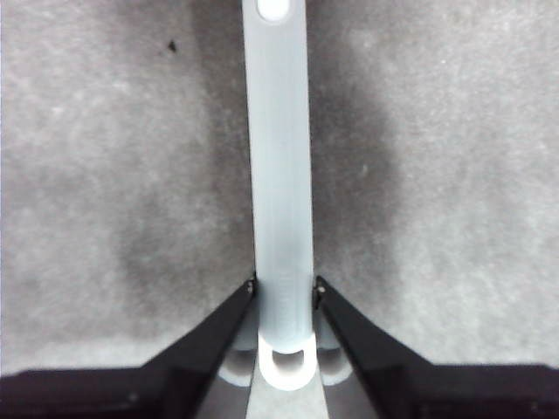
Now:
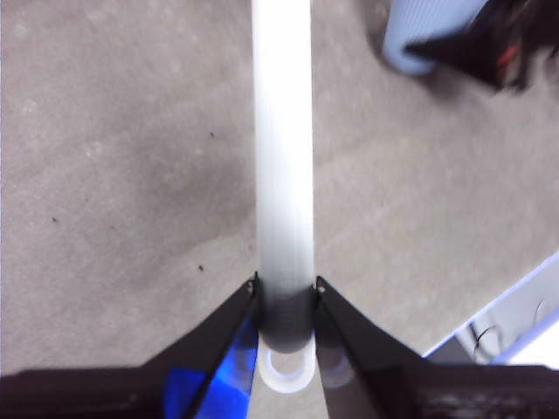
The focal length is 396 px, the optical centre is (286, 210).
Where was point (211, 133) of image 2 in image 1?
[172, 46]
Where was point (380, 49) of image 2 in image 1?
out of view
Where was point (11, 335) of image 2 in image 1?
out of view
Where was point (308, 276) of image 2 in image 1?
moved
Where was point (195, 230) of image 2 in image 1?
[66, 296]
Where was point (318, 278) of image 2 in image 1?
on the gripper
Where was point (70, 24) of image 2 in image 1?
out of view
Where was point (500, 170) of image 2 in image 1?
out of view
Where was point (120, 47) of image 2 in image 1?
out of view
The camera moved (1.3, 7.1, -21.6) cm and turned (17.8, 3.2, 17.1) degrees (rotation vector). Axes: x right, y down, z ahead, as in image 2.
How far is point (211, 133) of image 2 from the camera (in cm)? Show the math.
Same point in image 1: (172, 46)
Lens distortion: small
With the camera's turn undone = (172, 46) rotated by (-17.8, -3.2, -17.1) degrees = (132, 215)
Shift in y = 215 - 133 = 82 px
Pixels from centre = 215 - 210 = 5 px
Depth = (focal length * move down - pixels from centre * move ahead) / shift = (396 * 7.1 - 5 * (-21.6)) / 82 = (2811.6 - (-108)) / 82 = 2919.6 / 82 = 35.6 cm
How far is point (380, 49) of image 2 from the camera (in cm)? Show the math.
Same point in image 1: out of view, so can't triangulate
Estimated depth ~ 40.3 cm
